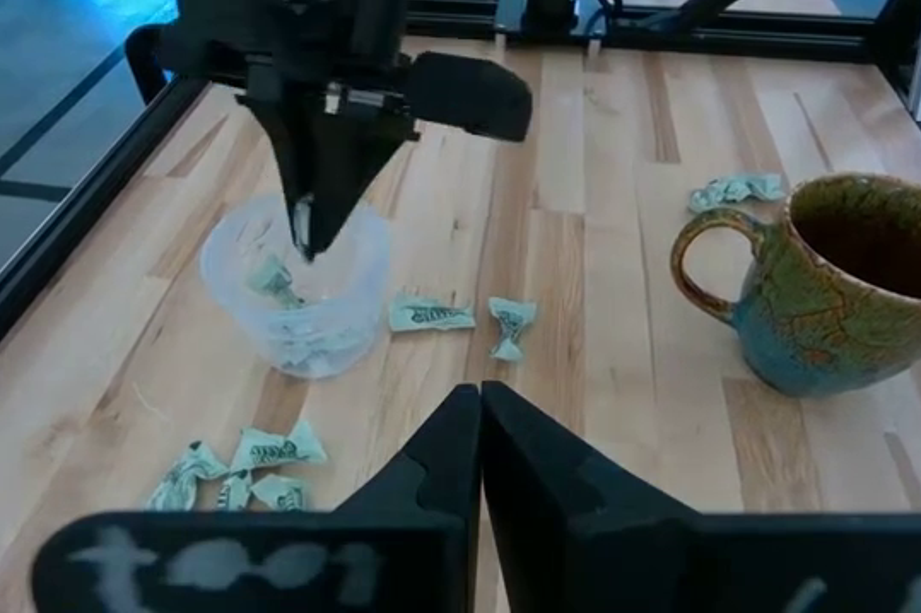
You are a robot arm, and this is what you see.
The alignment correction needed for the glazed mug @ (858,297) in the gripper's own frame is 191mm to the right and 27mm down.
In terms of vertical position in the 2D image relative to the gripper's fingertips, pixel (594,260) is further up.
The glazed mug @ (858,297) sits 245mm from the gripper's fingertips.
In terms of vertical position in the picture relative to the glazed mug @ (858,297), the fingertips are further down.
